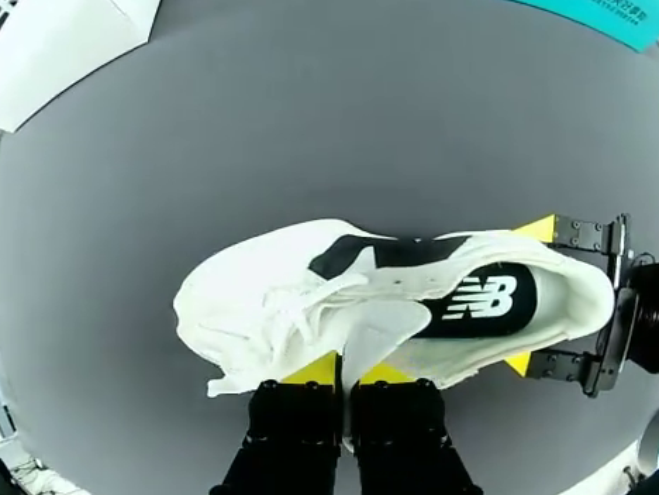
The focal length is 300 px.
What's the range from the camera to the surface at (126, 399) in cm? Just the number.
24.8
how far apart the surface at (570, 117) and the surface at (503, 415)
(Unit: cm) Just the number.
32.6
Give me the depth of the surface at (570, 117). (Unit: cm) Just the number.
22.4
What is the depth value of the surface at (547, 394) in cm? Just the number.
22.3
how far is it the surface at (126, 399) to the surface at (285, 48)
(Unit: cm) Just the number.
41.2
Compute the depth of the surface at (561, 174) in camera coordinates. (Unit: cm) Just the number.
22.5
